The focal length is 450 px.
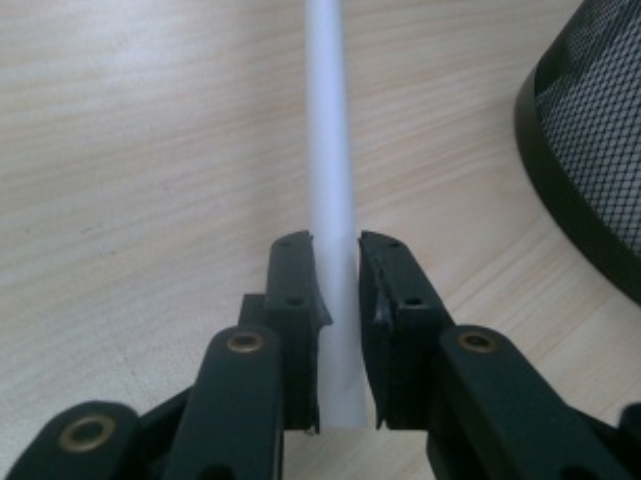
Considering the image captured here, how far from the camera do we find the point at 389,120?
209 millimetres

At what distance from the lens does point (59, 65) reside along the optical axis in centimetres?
16.8

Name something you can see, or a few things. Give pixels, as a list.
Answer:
- white strip (330, 117)

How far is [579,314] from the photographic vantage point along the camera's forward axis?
18.4 cm

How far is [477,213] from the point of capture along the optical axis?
195 millimetres

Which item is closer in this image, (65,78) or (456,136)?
(65,78)

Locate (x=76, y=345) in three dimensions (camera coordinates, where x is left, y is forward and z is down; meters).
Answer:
(0.068, 0.122, 0.029)

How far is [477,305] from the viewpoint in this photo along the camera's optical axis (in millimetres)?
171

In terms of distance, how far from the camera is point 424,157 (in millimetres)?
203

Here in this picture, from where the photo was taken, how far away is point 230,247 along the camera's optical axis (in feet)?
0.497

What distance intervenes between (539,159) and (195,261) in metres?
0.160

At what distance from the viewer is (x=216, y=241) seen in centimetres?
15.1

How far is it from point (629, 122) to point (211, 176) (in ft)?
0.510

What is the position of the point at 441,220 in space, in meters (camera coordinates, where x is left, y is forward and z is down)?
(-0.049, 0.187, -0.008)

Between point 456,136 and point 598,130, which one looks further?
point 456,136

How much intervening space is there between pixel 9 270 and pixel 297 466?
3.93 inches

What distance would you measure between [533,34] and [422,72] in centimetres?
10.6

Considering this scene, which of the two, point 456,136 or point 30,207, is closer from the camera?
point 30,207
